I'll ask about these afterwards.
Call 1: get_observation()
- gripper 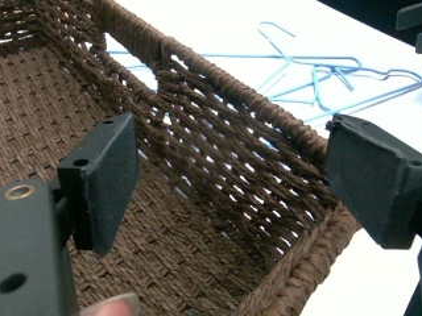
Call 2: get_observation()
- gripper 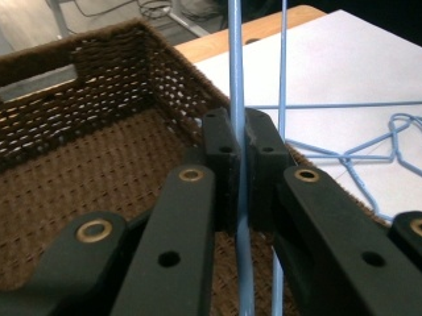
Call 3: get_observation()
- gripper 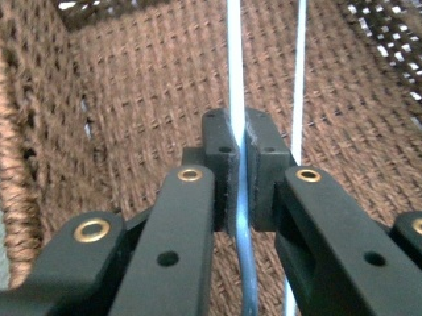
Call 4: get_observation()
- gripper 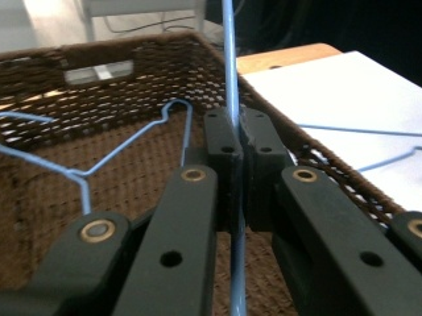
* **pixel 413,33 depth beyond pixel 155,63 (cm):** 70.0
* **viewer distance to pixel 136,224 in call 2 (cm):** 7.5
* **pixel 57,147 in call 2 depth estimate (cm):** 35.1
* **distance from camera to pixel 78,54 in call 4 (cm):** 32.3
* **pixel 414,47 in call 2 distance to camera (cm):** 55.9
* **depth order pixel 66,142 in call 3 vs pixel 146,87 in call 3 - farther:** pixel 146,87 in call 3
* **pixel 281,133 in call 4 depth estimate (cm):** 29.2
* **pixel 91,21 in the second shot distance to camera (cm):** 190.5
